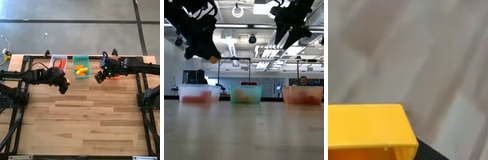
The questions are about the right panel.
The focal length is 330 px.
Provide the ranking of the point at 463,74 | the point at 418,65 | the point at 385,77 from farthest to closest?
the point at 463,74 → the point at 418,65 → the point at 385,77

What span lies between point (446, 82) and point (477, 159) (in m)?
0.076

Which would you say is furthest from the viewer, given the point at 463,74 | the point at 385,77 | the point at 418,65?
the point at 463,74

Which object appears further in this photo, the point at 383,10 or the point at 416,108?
the point at 383,10

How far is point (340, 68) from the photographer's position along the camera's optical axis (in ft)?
0.927

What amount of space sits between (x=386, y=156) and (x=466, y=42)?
30.0cm

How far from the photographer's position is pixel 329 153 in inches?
3.19

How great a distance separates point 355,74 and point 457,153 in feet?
0.372

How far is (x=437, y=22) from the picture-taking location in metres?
0.366

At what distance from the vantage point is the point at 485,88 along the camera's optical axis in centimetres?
35.8

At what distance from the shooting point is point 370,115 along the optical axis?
9.5 cm

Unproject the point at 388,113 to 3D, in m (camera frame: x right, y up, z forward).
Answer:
(-0.006, -0.010, 0.098)

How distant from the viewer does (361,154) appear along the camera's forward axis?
8.4cm

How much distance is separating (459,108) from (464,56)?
0.061 m

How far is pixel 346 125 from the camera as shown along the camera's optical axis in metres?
0.090

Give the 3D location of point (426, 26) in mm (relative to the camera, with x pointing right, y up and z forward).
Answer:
(16, 55, 355)

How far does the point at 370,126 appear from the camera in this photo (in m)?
0.091

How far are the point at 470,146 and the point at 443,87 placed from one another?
5.9 centimetres

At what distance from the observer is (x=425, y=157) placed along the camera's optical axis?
8.9 cm

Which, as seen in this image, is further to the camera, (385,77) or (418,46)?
(418,46)

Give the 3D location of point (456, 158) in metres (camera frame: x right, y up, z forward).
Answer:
(0.040, -0.069, 0.303)

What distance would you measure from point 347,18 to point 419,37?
0.250ft
